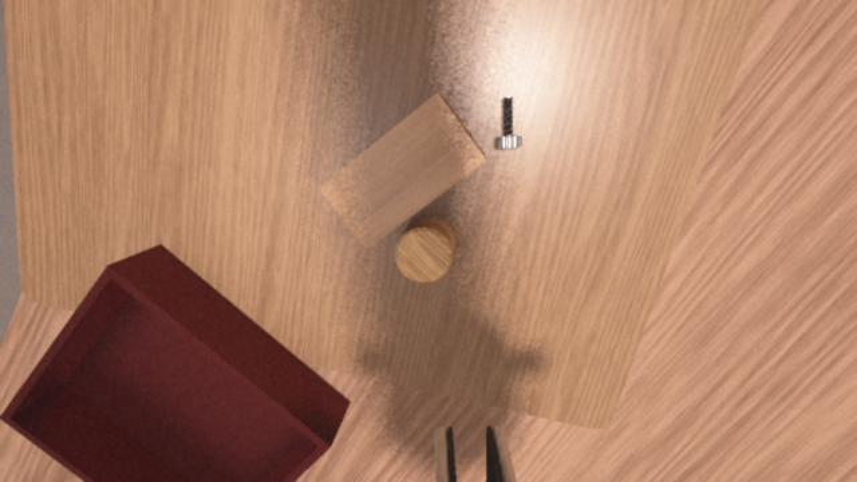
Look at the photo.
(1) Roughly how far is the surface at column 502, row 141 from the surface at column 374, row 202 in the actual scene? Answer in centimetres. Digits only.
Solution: 8
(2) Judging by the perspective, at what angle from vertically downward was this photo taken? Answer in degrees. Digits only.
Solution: 16
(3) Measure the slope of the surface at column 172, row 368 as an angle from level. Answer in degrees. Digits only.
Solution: 0
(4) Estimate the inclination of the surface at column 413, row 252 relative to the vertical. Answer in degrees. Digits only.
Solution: 90
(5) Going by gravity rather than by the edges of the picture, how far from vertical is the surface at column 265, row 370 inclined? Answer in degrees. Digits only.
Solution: 0
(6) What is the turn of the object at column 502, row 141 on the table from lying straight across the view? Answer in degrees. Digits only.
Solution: 87
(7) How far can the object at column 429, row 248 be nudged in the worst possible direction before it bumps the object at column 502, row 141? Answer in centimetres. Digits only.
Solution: 5
